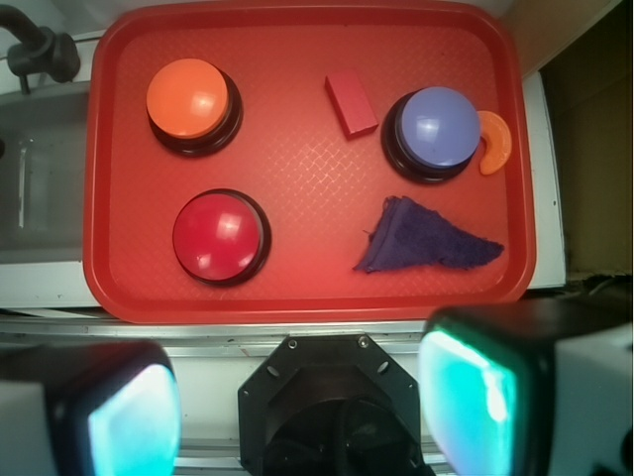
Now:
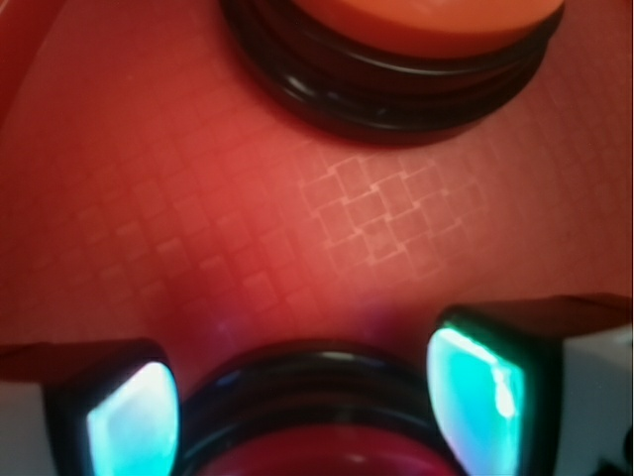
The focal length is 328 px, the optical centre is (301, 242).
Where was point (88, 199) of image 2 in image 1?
[144, 210]
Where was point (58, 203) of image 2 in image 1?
[136, 214]
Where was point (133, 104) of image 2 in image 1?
[146, 182]
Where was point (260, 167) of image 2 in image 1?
[184, 184]
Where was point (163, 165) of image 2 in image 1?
[160, 194]
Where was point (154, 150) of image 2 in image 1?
[156, 191]
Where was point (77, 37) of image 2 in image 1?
[124, 170]
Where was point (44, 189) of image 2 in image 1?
[131, 212]
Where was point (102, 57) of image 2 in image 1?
[133, 173]
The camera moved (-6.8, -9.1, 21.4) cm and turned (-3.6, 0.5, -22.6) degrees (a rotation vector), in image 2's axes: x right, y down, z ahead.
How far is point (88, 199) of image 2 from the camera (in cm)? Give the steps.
Same point in image 1: (144, 210)
Lens distortion: too large to triangulate
Estimated depth ≈ 7.9 cm
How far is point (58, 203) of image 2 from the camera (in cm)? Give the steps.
Same point in image 1: (136, 214)
Lens distortion: too large to triangulate
Estimated depth ≈ 7.9 cm
